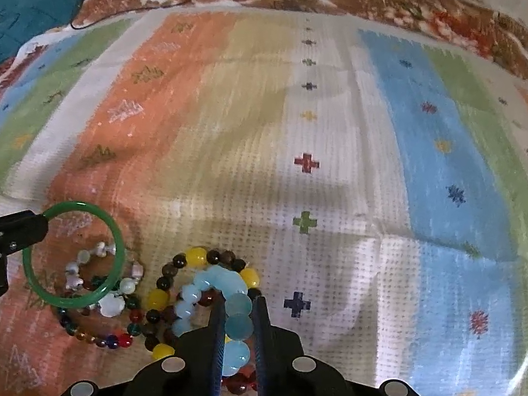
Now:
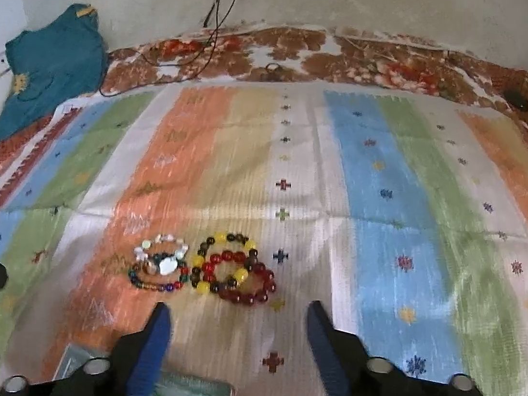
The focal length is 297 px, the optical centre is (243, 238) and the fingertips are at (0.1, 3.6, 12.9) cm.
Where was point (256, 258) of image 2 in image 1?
[257, 305]
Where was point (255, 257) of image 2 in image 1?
[255, 303]
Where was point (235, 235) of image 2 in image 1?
[221, 253]
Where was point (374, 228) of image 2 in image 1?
[446, 259]
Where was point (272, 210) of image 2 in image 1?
[288, 213]
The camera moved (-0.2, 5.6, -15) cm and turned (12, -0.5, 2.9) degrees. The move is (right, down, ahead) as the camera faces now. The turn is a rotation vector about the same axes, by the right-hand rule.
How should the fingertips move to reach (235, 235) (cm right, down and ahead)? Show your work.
Same point in image 1: (221, 253)
Lens distortion: small
Corrected for the turn = (221, 253) rotated by (-12, 0.5, -2.9) degrees = (225, 318)
Shift in y = 318 - 235 = 83 px
Pixels from centre = 318 - 238 = 80 px
Depth = (focal length * move down - pixels from centre * move ahead) / shift = (297 * 5.6 - 80 * (-15)) / 83 = (1663.2 - (-1200)) / 83 = 2863.2 / 83 = 34.5 cm
Right of the camera = (x - centre x) * depth / focal length = (235 - 243) * 34.5 / 297 = -0.9 cm
Down from the camera = (y - centre y) * depth / focal length = (235 - 238) * 34.5 / 297 = -0.3 cm
Offset = (right, down, depth) - fingertips = (-0.9, -0.3, 34.5) - (0.1, 3.6, 12.9) = (-1.0, -3.9, 21.6) cm
Would the fingertips close on that exact spot? no
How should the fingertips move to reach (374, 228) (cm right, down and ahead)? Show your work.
Same point in image 1: (446, 259)
Lens distortion: too large to triangulate
Estimated depth: about 32.4 cm
Right of the camera: about 15.4 cm
Down from the camera: about -1.2 cm
Offset = (right, down, depth) - fingertips = (15.4, -1.2, 32.4) - (0.1, 3.6, 12.9) = (15.3, -4.8, 19.5) cm
Would the fingertips close on that exact spot? no
